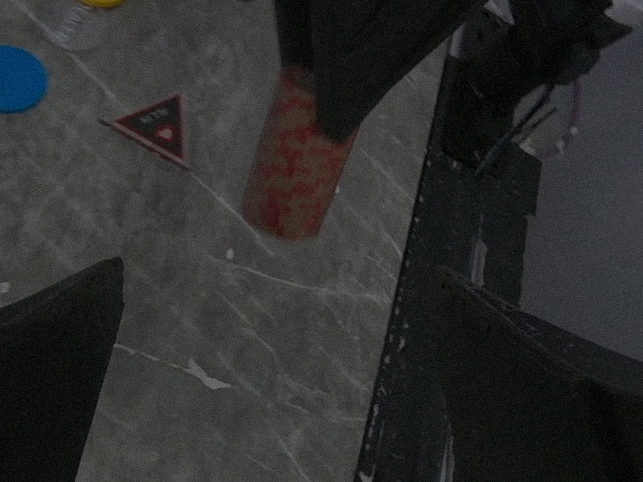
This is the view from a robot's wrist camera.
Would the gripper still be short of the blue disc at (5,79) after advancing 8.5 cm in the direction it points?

Yes.

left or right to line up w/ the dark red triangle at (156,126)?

left

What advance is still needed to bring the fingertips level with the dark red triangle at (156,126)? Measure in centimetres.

20.7

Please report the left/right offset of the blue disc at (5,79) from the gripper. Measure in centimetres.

19.1 to the left

